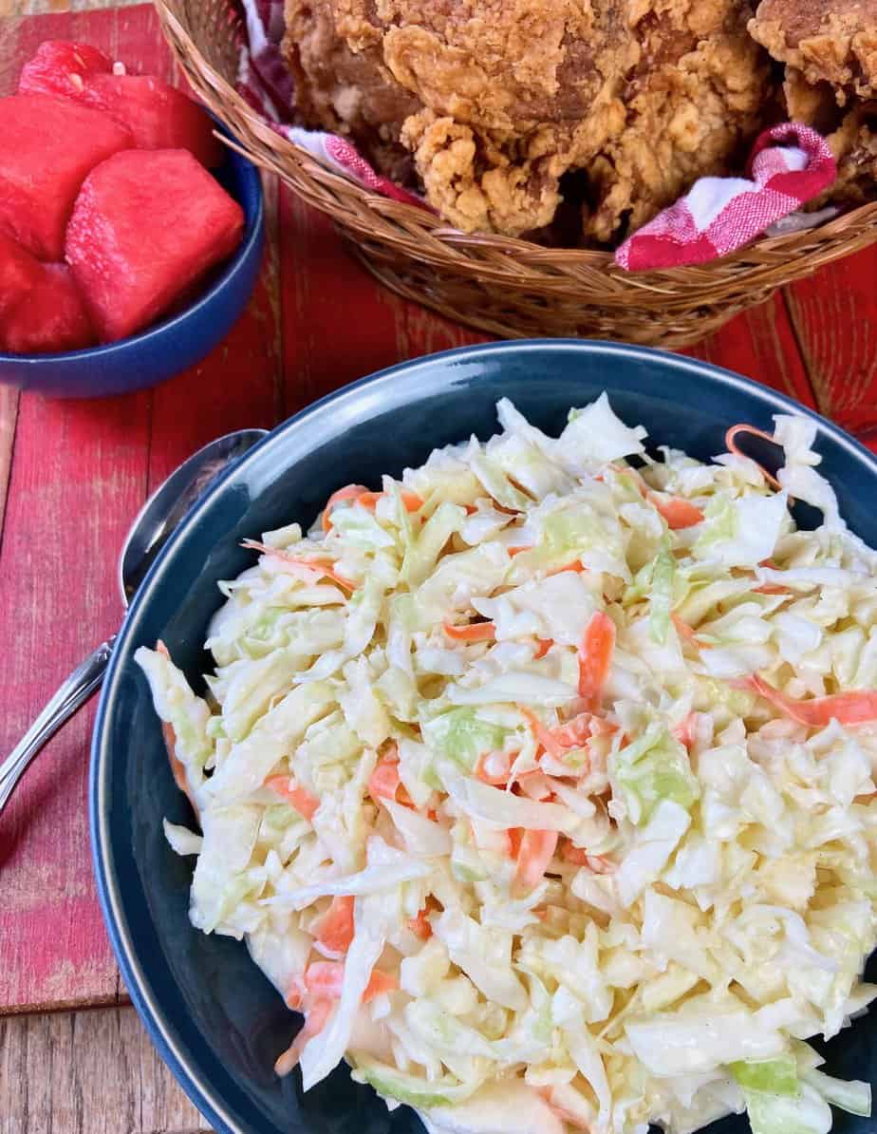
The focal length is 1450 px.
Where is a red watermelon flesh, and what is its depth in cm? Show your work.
Position in the image: (146, 236)
Edges: (92, 322), (196, 161)
Size in the image = √((196 − 92)² + (322 − 161)²) = 192 px
Physical size ≈ 5.4 cm
Depth = focal length × physical size ÷ size in the image = 1450 × 5.4 ÷ 192 = 40.8 cm
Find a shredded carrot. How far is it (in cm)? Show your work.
Position in the image: (303, 562)
Edges: (243, 541), (356, 584)
Size in the image = √((356 − 243)² + (584 − 541)²) = 121 px
Physical size ≈ 3.1 cm
Depth = focal length × physical size ÷ size in the image = 1450 × 3.1 ÷ 121 = 37.1 cm
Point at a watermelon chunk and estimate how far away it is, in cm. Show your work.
Position in the image: (122, 99)
Edges: (34, 56), (222, 149)
Size in the image = √((222 − 34)² + (149 − 56)²) = 210 px
Physical size ≈ 6.2 cm
Depth = focal length × physical size ÷ size in the image = 1450 × 6.2 ÷ 210 = 42.8 cm
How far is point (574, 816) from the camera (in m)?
0.329
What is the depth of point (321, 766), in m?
0.341
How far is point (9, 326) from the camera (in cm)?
40.2
